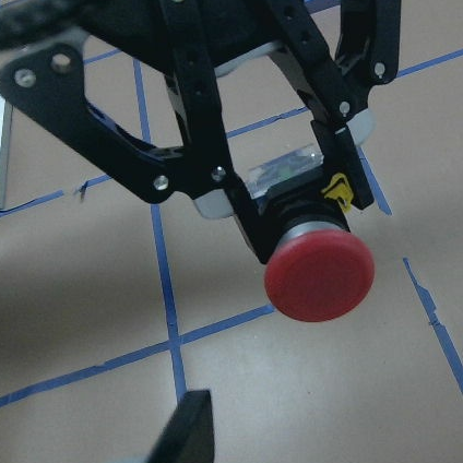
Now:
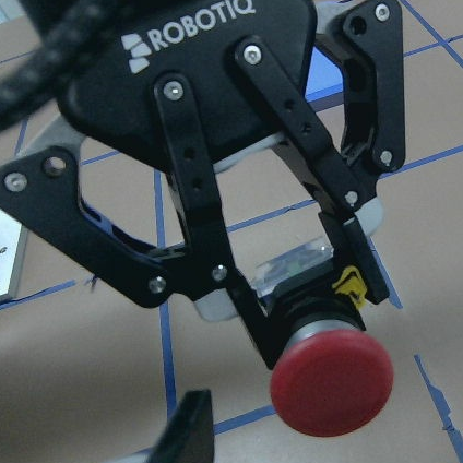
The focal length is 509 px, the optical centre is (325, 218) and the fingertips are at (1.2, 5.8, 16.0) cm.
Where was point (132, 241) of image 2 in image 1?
[135, 140]
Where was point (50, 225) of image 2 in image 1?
[59, 121]
